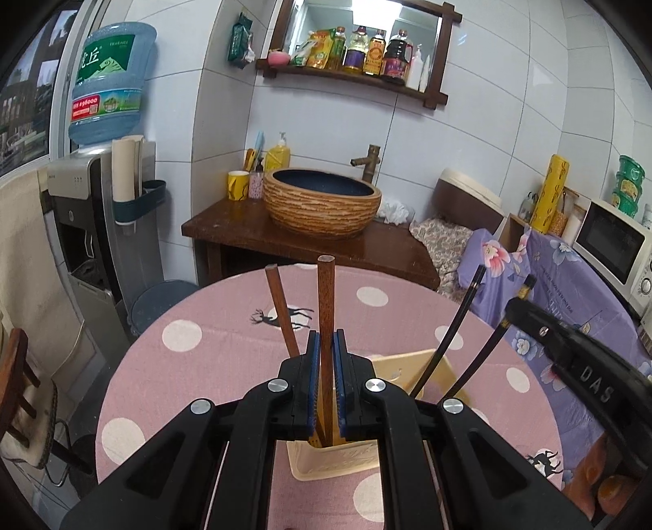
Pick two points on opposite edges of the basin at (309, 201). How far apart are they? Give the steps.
Real size ≈ 33.7 cm
Edges: (263, 194), (376, 213)
Size in pixels = sqrt((376 - 263)^2 + (213 - 194)^2) = 115 px
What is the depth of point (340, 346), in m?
0.104
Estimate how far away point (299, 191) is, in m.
0.621
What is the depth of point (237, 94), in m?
0.714
